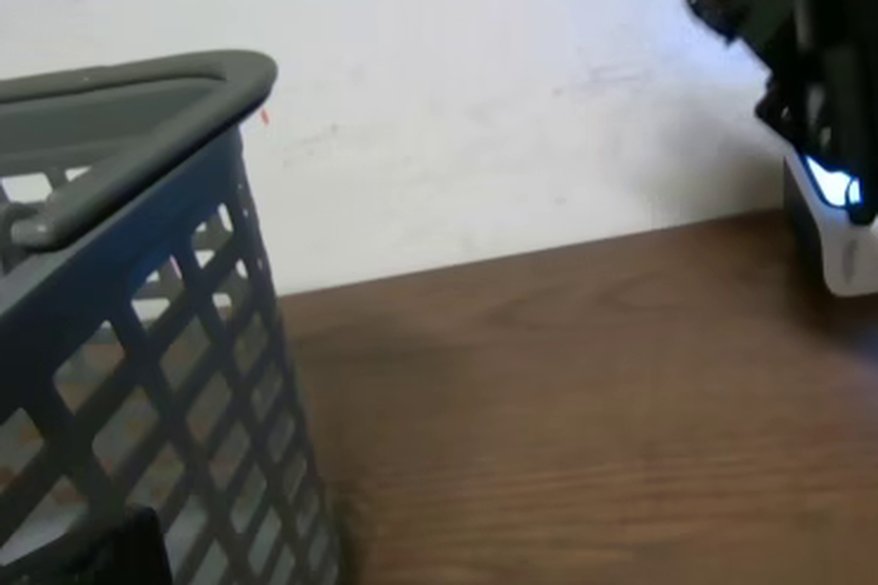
[request] What is the forward (approach-axis) distance from the jaw tips to the dark grey plastic basket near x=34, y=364 in inches? Just the number.
[reply] 3.2
[request] Which way to the dark grey plastic basket from the tool tip, left or right?
[reply] left
